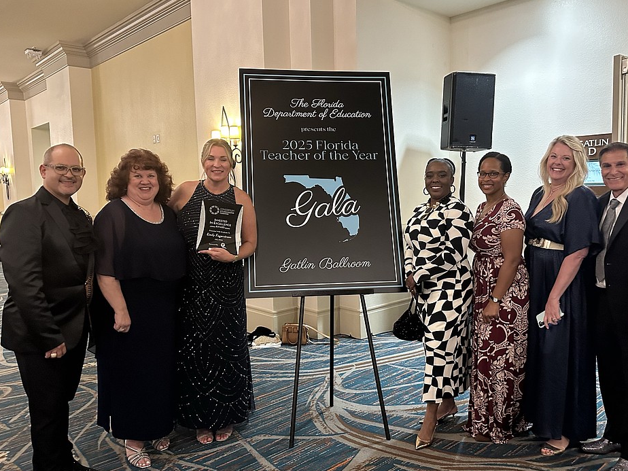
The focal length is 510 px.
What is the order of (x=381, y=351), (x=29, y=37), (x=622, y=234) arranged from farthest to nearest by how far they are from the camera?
(x=29, y=37)
(x=381, y=351)
(x=622, y=234)

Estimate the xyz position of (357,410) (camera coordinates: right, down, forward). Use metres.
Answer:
(0.28, 1.13, 3.29)

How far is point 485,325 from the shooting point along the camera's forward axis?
273cm

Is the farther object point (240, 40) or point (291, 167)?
point (240, 40)

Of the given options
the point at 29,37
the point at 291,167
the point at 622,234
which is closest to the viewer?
the point at 622,234

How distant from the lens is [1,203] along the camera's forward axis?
14.3 meters

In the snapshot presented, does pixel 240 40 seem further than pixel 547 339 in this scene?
Yes

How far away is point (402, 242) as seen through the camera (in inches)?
112

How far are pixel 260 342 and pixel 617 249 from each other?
3.14 meters

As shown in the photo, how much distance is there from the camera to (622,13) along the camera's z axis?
439 centimetres

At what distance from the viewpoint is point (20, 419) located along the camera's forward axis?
339 centimetres

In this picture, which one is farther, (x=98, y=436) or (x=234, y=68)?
(x=234, y=68)

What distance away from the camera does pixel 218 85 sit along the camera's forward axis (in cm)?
531

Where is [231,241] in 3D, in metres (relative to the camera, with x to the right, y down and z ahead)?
(-0.44, 0.03, 2.75)

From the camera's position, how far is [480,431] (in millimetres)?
2832

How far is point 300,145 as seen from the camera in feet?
9.46

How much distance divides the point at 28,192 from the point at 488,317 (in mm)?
11416

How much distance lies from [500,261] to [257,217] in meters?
1.32

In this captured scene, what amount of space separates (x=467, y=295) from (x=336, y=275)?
736 mm

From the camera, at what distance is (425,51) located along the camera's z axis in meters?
5.31

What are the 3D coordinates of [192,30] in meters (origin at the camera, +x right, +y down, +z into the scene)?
(-1.35, -2.27, 5.72)

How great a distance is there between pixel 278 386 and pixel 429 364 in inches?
52.4

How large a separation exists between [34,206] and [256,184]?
3.53 ft
